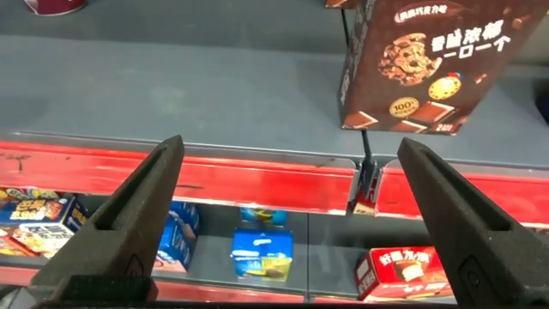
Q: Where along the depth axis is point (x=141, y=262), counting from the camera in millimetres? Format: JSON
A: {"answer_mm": 81}
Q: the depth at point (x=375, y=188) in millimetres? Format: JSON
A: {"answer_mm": 220}
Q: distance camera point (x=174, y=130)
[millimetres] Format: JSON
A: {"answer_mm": 227}
